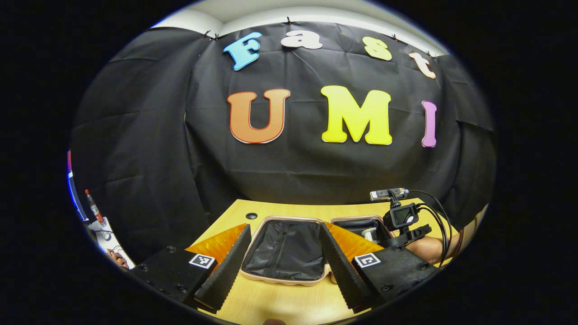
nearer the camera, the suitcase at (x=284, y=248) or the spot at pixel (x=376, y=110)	the suitcase at (x=284, y=248)
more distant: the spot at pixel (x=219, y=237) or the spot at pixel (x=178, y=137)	the spot at pixel (x=178, y=137)
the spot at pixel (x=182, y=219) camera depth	53.8 cm
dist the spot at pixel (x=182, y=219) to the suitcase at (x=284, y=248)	57.5 cm
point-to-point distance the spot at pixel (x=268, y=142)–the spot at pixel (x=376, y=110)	52.3 cm
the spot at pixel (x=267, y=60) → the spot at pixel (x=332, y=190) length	78.8 cm
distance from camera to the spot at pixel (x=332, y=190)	63.9 cm
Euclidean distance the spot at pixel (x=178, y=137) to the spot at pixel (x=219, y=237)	69.6 cm
